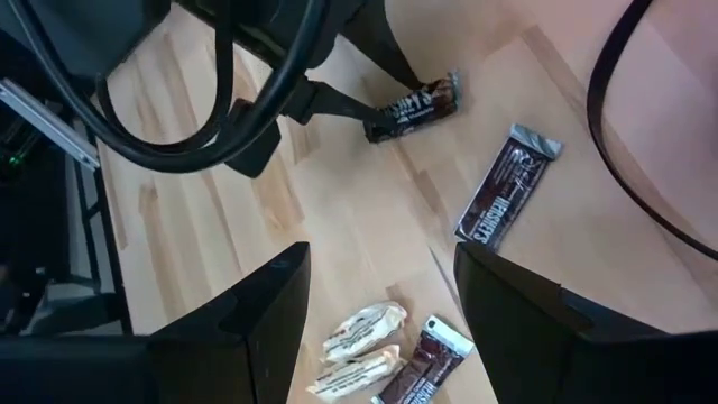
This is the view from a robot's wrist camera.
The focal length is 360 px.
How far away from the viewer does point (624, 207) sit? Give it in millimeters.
I'd say 204 mm.

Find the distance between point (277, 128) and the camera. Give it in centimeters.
About 21.8 cm.

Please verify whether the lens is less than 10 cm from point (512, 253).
no

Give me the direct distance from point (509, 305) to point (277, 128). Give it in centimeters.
Straight line: 17.4 cm.

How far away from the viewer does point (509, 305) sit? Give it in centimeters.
The camera is 7.8 cm from point (509, 305).

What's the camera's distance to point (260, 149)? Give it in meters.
0.215 m or so.

